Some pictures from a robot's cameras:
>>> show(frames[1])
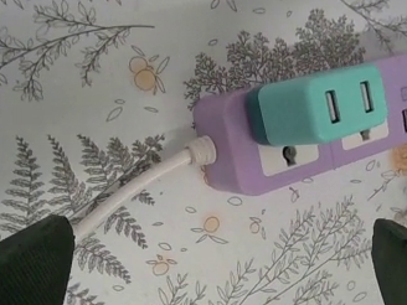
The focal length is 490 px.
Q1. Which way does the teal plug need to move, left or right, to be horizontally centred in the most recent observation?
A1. left

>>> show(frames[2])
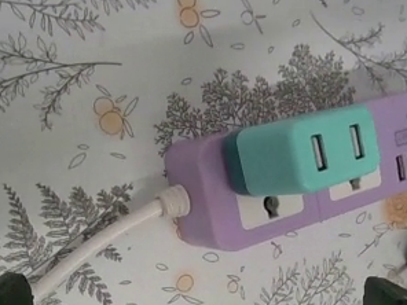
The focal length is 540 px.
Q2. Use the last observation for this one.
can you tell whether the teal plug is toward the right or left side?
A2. right

